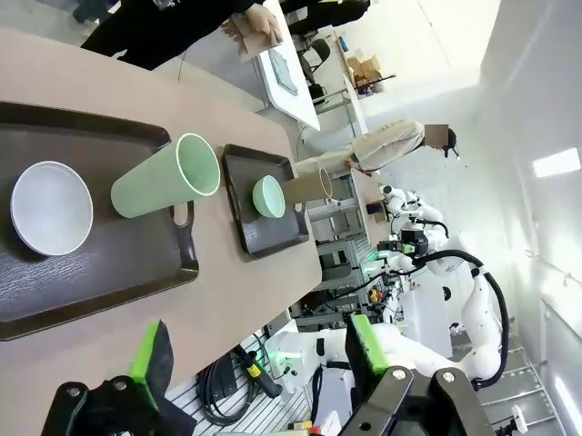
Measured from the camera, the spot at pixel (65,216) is 14 in away.
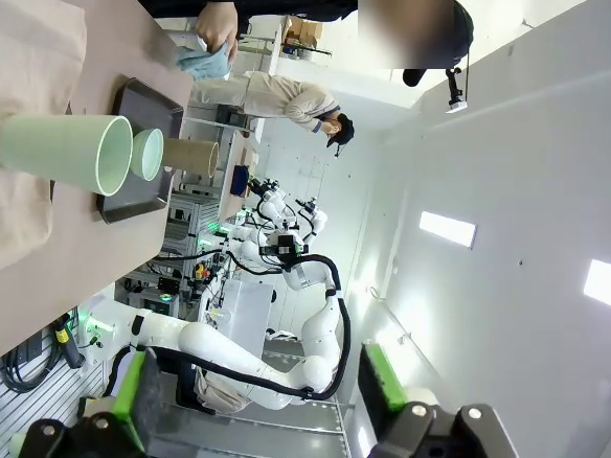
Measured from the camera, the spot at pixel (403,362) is 122 in away.
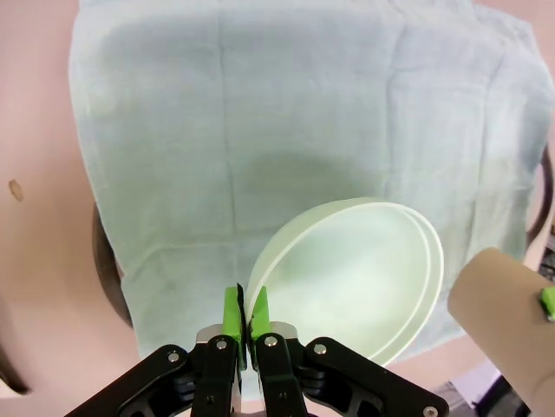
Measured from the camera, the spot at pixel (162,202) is 8 in away.
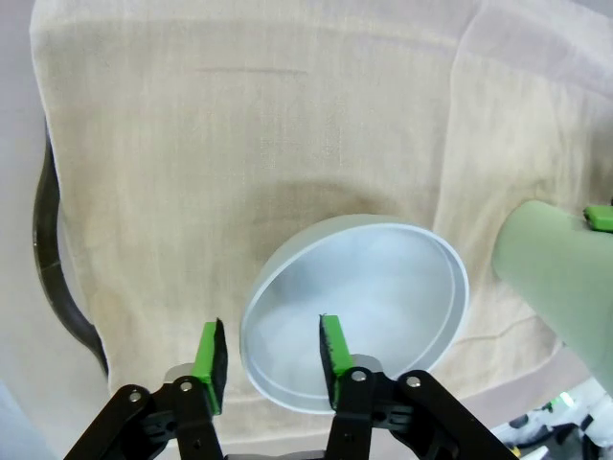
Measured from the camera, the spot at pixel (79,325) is 6 in away.
